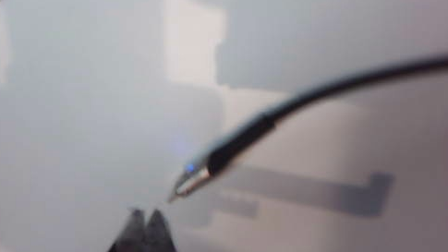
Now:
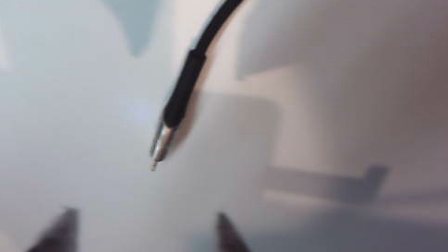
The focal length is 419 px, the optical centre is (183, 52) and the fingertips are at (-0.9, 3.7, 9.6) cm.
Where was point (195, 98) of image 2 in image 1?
[242, 153]
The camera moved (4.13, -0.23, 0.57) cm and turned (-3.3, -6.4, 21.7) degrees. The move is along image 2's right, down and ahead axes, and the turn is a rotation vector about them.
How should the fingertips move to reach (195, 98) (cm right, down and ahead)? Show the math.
Same point in image 1: (242, 153)
Lens distortion: small
Without the rotation = (242, 153) rotated by (3.3, 6.4, -21.7) degrees = (318, 93)
Shift in x = 318 - 195 = 123 px
Pixels from centre = 318 - 183 = 135 px
Depth = (focal length × move right - pixels from centre × move ahead) / shift = (419 × 4.13 - 135 × 0.57) / 123 = (1730.47 - 76.95) / 123 = 1653.52 / 123 = 13.4 cm
Right of the camera = (x - centre x) × depth / focal length = (195 - 183) × 13.4 / 419 = 0.4 cm
Down from the camera = (y - centre y) × depth / focal length = (98 - 52) × 13.4 / 419 = 1.5 cm
From the fingertips = (right, down, depth) - fingertips = (0.4, 1.5, 13.4) - (-0.9, 3.7, 9.6) = (1.3, -2.2, 3.8) cm
Is that point where the fingertips would close? no
